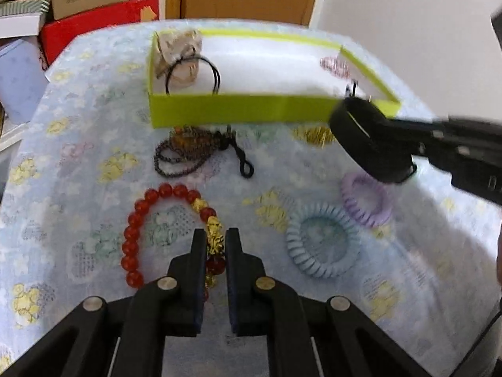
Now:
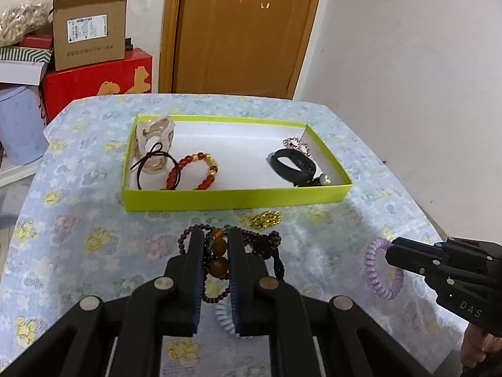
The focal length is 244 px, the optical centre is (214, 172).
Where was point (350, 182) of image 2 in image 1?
[397, 101]
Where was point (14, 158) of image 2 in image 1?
[16, 117]
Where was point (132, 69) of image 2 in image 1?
[137, 10]
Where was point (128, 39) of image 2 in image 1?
out of view
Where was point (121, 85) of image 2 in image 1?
hidden
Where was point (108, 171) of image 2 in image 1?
[125, 90]
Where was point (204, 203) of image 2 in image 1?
[249, 114]
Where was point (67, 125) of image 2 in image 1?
[72, 57]
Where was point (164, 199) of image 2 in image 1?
[202, 108]
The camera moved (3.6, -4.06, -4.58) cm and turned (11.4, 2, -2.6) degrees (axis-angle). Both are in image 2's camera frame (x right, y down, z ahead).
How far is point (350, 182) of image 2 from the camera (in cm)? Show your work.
In image 1: (397, 101)
Lens distortion: too large to triangulate
Depth by eye ≈ 28.5 cm
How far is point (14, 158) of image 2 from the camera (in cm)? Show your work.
In image 1: (16, 117)
Lens distortion: too large to triangulate
Depth by eye ≈ 59.2 cm
